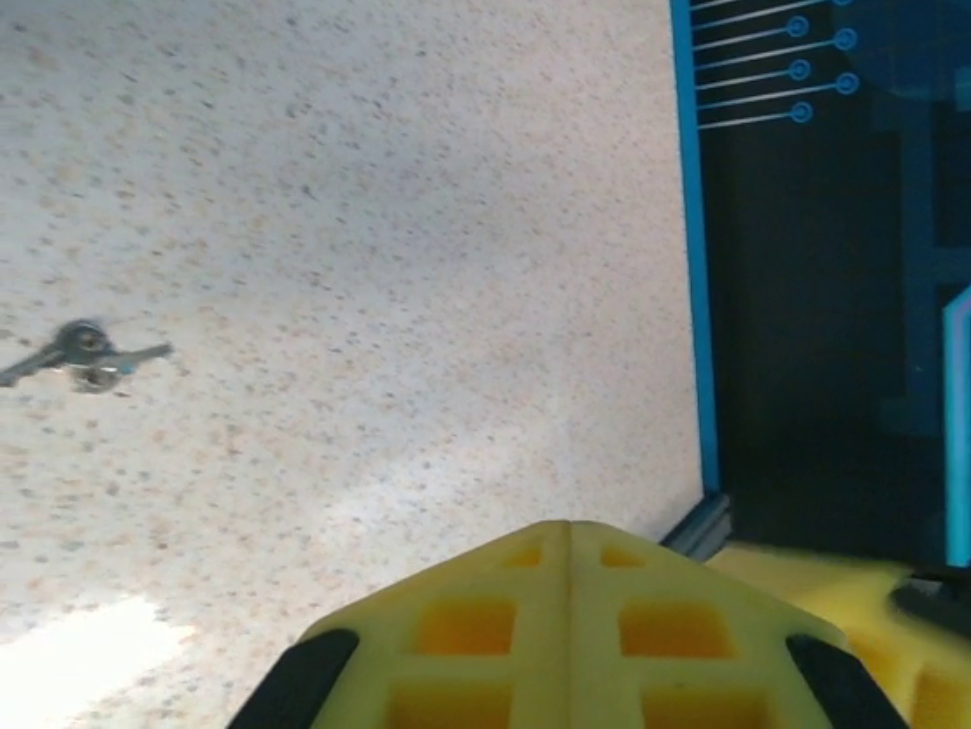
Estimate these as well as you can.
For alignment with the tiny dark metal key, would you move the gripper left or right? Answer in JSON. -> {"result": "left"}
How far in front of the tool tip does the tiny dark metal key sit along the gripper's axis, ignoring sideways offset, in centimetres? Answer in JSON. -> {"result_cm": 11.3}
